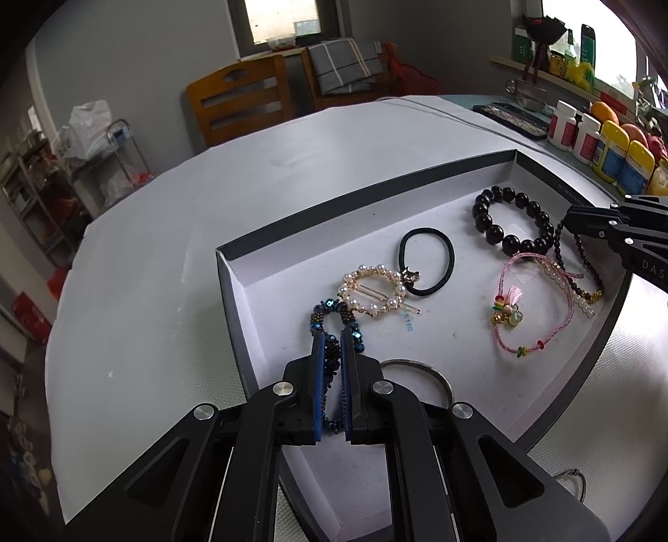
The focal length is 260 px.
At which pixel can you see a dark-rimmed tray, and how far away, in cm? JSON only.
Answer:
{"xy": [368, 196], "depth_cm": 16.9}

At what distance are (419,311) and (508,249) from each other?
89mm

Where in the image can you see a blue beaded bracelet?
[328,307]

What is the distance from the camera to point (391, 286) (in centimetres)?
15.7

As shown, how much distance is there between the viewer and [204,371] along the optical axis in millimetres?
140

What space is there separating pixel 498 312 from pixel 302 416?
0.13 meters

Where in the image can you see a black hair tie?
[427, 261]

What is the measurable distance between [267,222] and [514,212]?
0.23 m

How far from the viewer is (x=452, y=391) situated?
11.4 cm

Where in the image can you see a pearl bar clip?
(582,304)

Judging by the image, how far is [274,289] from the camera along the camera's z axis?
17.0cm

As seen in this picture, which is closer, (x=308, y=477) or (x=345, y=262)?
(x=308, y=477)

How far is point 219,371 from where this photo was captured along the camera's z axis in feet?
0.46

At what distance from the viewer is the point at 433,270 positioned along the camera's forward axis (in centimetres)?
16.3

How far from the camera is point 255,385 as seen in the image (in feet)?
0.33

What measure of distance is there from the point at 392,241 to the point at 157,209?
0.31 m

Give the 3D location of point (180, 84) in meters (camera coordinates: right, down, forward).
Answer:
(-0.632, -0.790, 0.696)

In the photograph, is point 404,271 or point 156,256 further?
point 156,256

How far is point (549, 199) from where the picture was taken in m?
0.18

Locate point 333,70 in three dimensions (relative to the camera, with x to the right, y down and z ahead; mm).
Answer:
(-3, -831, 796)

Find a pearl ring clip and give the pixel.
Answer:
(373, 292)

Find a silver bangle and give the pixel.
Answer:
(434, 371)

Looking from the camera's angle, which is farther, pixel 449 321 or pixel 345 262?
pixel 345 262
